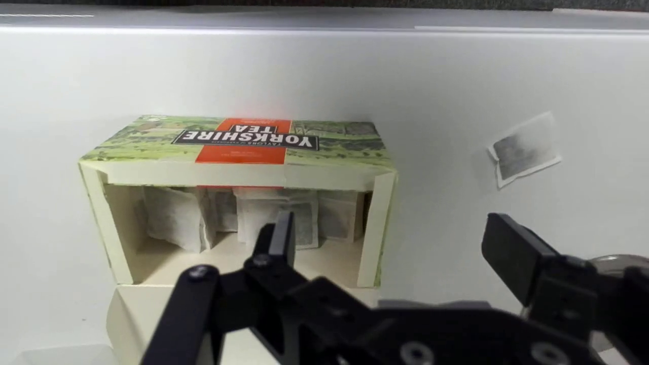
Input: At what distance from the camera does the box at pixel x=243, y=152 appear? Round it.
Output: About 29cm
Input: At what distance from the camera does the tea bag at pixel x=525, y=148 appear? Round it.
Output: About 42cm
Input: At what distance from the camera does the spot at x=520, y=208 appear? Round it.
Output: About 46cm
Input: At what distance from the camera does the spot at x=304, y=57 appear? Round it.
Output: About 37cm
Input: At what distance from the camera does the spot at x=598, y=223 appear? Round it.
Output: About 48cm
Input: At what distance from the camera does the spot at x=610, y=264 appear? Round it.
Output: About 50cm
